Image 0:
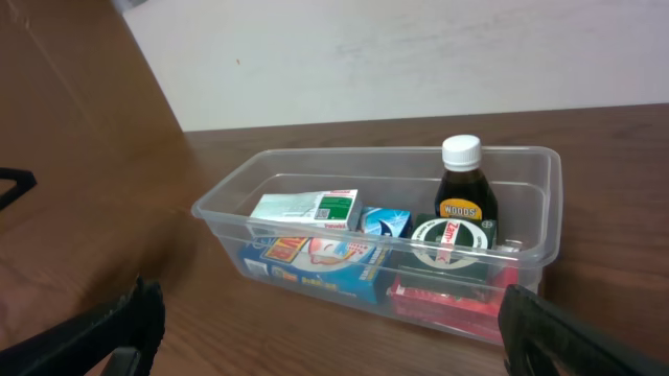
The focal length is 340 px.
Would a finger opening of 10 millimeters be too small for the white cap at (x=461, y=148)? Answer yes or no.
yes

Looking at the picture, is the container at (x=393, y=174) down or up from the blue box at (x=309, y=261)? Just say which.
up

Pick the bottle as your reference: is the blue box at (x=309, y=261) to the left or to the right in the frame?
left

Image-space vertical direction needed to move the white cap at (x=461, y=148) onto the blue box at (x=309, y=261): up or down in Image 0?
down

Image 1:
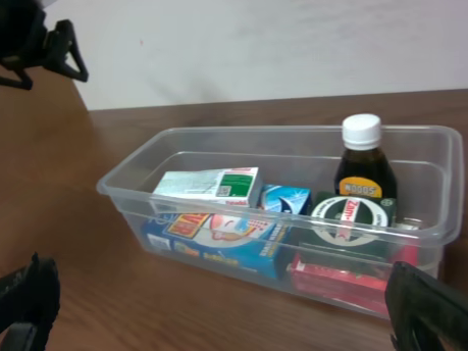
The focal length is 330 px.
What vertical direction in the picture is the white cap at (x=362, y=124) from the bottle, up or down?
up

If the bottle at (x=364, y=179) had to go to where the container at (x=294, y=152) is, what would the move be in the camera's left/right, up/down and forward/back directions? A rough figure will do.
left: 46 millimeters; up: 25 millimeters; forward: 67 millimeters

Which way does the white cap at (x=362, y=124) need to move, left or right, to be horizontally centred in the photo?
left

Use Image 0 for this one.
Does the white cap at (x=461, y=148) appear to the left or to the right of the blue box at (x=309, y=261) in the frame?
right

